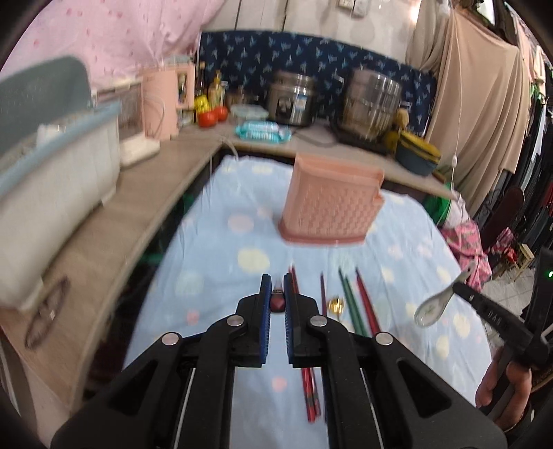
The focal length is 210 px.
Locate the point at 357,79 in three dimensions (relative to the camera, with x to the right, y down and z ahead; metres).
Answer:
(0.345, -0.620, 0.706)

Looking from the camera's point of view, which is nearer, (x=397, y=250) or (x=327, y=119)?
(x=397, y=250)

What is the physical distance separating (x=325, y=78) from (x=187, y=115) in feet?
2.541

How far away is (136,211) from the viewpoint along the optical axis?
1.041 ft

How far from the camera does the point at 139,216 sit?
0.309m

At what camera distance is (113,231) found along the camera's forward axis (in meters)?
0.272

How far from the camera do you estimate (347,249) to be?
0.402 metres

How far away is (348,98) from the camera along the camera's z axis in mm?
781

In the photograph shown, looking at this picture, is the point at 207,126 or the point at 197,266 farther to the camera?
the point at 207,126

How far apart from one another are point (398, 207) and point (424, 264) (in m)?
0.238

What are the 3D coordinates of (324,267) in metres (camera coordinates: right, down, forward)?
(0.081, 0.075, 0.357)

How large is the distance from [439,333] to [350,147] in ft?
2.622

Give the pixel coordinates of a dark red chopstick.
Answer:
(277, 303)

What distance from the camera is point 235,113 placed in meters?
0.774

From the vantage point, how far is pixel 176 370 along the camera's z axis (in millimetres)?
49

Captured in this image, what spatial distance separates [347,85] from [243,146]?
1.862 ft

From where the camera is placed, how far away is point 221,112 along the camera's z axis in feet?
2.686

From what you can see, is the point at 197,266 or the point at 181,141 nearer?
the point at 197,266
